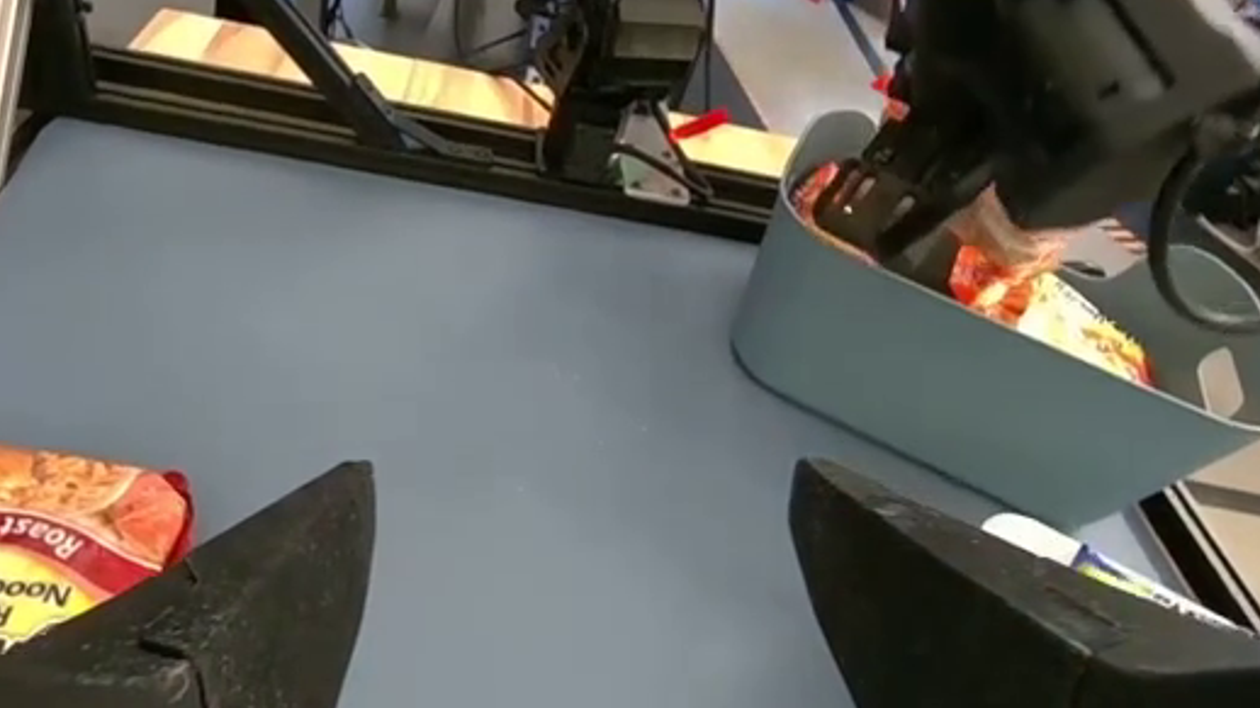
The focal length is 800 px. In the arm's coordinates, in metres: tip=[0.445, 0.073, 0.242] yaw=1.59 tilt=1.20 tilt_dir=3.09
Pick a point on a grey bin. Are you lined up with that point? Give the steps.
Grey bin: pixel (971, 409)
Where the gripper would land, going straight down: below the picture
Gap right in the picture ≈ 0.260 m
Gap up in the picture ≈ 0.229 m
Picture right, in the arm's axes = (cos(yaw), sin(yaw)) = (cos(1.59), sin(1.59)) = (-0.019, 1.000)
Picture up, in the arm's axes = (-sin(yaw), cos(yaw)) = (-1.000, -0.019)
Move = gap right * picture right + gap up * picture up = 0.260 * (-0.019, 1.000) + 0.229 * (-1.000, -0.019) = (-0.234, 0.256) m
Target = tip + move = (0.445, 0.073) + (-0.234, 0.256) = (0.211, 0.329) m
Distance to move = sqrt((-0.234)^2 + 0.256^2) = 0.347 m
Lined up (within 0.02 m)? 0.347 >= 0.02, so no
